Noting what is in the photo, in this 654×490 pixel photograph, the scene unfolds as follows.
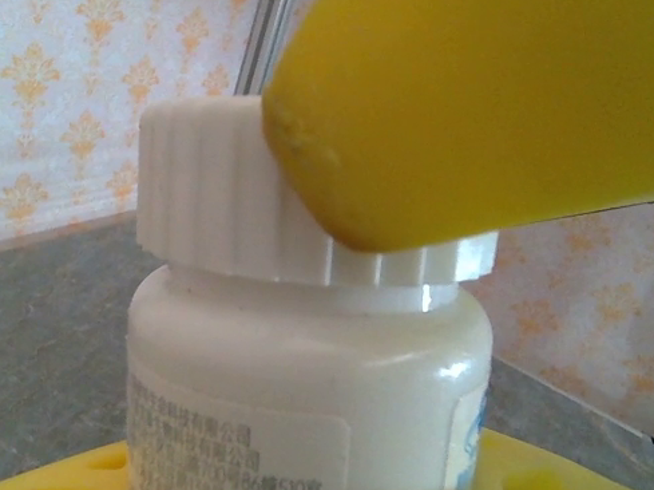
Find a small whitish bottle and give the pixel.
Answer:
[308, 403]

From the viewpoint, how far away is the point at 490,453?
0.08 metres

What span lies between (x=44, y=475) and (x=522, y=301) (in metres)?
0.69

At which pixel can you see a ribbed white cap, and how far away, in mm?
(214,202), 53 mm

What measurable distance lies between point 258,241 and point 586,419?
62.7 cm

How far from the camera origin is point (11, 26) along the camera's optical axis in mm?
421

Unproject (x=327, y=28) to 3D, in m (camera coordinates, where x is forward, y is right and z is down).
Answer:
(0.042, 0.000, -0.017)

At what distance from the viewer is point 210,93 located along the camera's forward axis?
0.71m

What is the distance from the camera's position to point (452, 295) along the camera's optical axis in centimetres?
6.2

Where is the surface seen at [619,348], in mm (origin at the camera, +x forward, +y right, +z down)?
(661, 356, 127)

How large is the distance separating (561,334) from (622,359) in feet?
0.24

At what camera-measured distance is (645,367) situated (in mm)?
655

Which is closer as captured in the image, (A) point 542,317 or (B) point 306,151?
(B) point 306,151

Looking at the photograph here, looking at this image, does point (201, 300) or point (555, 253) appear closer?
point (201, 300)

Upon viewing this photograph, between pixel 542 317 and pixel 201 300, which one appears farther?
pixel 542 317

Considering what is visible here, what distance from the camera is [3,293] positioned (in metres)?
0.42

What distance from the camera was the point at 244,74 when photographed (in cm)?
74.6

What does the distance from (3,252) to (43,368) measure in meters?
0.17

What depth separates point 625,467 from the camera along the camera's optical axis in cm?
51.8
